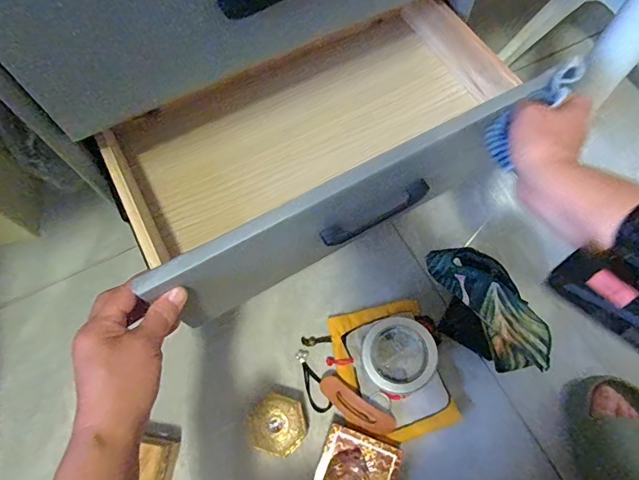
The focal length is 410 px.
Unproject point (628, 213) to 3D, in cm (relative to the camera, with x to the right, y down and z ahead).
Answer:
(20.8, -1.8, 27.4)

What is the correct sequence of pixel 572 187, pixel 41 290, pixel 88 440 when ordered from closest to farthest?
pixel 88 440, pixel 572 187, pixel 41 290

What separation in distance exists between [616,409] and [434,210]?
0.333 metres

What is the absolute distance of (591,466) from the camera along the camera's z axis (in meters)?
0.484

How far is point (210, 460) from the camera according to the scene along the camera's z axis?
0.513 m

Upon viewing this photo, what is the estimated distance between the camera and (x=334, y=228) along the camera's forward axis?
401mm

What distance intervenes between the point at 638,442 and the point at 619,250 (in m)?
0.334

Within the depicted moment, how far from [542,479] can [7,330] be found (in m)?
0.709

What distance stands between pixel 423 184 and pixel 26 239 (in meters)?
0.588

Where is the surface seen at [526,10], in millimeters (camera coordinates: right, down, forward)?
(377, -419, 741)

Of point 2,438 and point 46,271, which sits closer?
point 2,438

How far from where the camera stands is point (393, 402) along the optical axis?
51.7cm

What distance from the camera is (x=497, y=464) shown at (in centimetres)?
49.9

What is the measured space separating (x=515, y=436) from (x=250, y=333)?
363 mm

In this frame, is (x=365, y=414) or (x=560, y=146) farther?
(x=365, y=414)

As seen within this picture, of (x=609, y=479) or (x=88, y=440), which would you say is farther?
(x=609, y=479)

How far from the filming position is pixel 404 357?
0.520 m

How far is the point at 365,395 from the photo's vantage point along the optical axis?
52.2 centimetres

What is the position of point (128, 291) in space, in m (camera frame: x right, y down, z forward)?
(-0.145, 0.039, 0.316)

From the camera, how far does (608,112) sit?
687mm

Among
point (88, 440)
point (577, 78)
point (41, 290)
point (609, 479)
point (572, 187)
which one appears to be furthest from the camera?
point (41, 290)

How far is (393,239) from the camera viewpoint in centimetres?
61.8

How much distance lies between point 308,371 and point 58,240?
43.4cm
